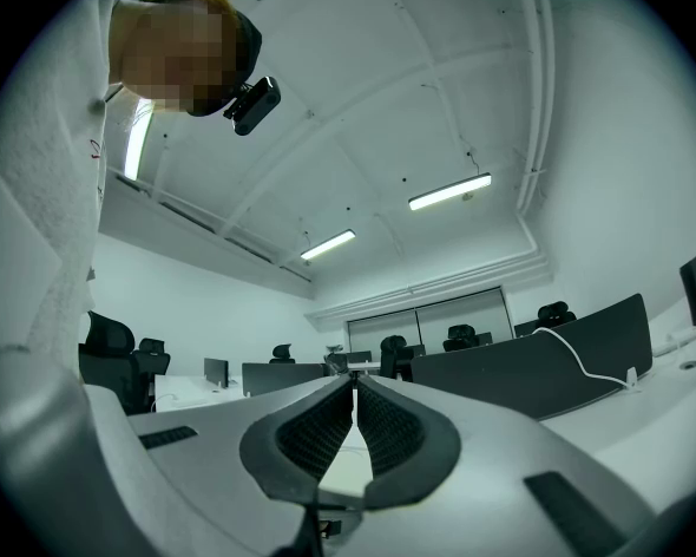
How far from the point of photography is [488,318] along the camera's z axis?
2.61m

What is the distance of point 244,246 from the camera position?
3288mm

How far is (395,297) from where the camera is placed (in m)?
3.25

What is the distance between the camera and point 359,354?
346.6 centimetres

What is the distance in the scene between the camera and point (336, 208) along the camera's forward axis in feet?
9.49

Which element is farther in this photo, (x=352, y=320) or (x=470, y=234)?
(x=352, y=320)

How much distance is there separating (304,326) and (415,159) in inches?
148.23

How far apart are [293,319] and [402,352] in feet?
7.74

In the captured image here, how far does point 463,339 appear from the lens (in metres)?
1.67

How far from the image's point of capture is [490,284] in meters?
2.65

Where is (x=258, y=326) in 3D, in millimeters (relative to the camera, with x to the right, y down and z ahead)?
(-1628, 864, 3005)

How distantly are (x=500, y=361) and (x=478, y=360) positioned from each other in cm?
6.2

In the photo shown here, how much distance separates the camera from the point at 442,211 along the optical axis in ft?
9.30

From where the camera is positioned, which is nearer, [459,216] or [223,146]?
[223,146]

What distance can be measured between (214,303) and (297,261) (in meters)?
2.10

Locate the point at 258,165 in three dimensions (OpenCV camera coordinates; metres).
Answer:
(-1.197, -1.516, 2.039)

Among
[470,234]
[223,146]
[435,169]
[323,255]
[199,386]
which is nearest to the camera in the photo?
[199,386]

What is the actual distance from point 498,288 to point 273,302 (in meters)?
4.32

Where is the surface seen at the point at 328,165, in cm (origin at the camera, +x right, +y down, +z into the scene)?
(-27.3, -155.8, 223.4)

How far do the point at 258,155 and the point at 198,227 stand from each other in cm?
172.6

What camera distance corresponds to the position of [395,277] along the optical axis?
3.42 metres

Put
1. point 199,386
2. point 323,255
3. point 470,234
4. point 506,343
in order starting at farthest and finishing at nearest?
1. point 323,255
2. point 470,234
3. point 199,386
4. point 506,343
